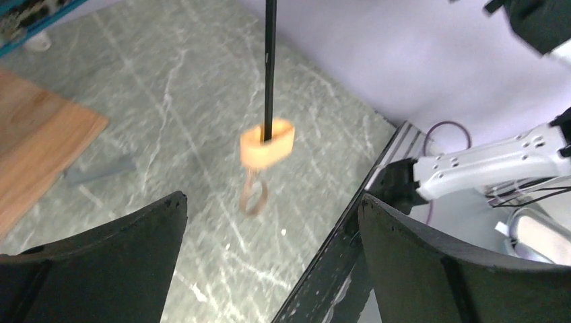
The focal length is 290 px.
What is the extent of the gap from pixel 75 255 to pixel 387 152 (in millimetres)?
718

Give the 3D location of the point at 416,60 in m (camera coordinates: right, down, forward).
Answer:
(0.305, -0.237, 0.668)

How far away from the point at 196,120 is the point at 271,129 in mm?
410

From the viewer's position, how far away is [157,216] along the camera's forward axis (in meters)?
0.113

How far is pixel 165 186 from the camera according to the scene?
518 millimetres

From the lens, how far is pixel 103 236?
3.40 inches

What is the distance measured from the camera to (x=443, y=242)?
0.084 meters

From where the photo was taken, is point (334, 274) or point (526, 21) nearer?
point (526, 21)

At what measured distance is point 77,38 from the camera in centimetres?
60.2

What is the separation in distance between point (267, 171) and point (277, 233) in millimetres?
127

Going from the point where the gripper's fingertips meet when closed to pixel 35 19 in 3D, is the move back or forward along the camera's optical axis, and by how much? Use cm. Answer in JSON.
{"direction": "forward", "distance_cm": 13.4}

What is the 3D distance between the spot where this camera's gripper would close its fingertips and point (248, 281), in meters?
0.388

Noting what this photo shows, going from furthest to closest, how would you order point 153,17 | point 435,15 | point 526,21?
point 153,17, point 435,15, point 526,21

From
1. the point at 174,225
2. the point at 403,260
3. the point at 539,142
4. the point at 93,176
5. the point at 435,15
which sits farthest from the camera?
the point at 435,15

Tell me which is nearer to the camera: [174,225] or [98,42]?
[174,225]

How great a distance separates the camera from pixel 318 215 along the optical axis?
583 mm

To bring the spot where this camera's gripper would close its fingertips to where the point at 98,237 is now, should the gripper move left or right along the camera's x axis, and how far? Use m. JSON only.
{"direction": "left", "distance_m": 0.049}

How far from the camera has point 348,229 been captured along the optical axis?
0.586 m

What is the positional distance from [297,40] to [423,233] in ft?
2.627

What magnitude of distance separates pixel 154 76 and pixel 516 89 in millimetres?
759

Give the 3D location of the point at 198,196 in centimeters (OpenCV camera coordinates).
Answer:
(-15.6, 6.1, 52.8)

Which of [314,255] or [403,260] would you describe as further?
[314,255]

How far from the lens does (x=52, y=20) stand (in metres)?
0.302

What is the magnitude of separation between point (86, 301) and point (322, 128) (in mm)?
645

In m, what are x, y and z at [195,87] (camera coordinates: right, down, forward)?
(-0.195, -0.165, 0.636)

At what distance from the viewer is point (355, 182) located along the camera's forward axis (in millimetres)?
648

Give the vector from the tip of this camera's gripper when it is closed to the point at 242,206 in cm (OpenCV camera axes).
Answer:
(-7.2, 6.3, 39.1)
